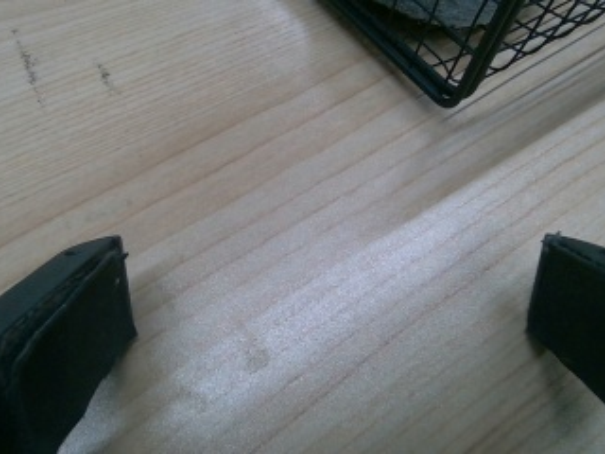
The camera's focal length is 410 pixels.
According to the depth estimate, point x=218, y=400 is 9 cm from the camera.
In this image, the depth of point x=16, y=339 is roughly 5 cm.
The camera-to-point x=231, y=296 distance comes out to 10 cm.
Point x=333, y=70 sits 13 cm from the camera.
